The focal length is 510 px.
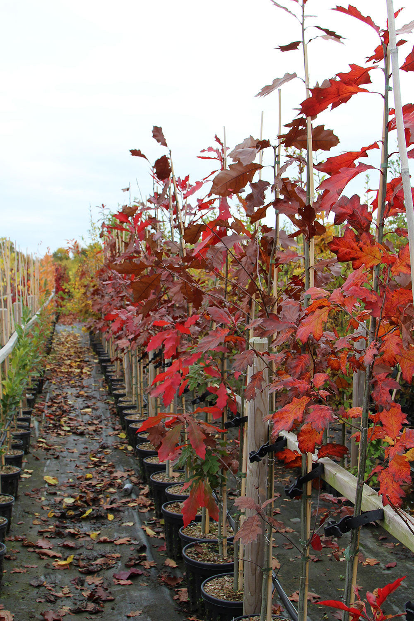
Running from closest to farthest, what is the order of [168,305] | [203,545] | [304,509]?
[304,509] → [203,545] → [168,305]

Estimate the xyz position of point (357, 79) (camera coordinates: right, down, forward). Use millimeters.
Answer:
(352, -542, 1187)

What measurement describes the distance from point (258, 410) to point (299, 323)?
70 centimetres

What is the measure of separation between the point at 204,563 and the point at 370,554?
1484 millimetres

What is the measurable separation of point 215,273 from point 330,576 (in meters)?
2.20

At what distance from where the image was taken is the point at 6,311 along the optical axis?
5223mm

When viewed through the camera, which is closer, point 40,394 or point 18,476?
point 18,476

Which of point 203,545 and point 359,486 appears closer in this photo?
point 359,486

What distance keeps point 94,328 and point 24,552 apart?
7.51m

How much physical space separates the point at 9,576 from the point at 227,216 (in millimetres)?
2697

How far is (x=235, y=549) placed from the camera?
91.7 inches

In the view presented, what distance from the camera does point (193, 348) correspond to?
239 centimetres

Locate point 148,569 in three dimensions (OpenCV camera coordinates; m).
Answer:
(-0.38, 1.67, 3.27)

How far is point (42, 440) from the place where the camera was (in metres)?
6.04

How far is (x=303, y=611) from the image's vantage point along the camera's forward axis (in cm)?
160

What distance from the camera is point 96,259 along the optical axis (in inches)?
454

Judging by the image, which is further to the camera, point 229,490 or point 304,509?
point 229,490

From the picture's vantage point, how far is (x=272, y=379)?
2.01m

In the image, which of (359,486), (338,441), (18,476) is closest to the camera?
(359,486)

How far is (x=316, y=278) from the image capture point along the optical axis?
5.94 feet

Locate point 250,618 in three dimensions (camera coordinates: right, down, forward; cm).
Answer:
(18, 126, 207)

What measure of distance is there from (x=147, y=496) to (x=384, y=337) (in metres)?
3.71

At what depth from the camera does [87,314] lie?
14656 millimetres
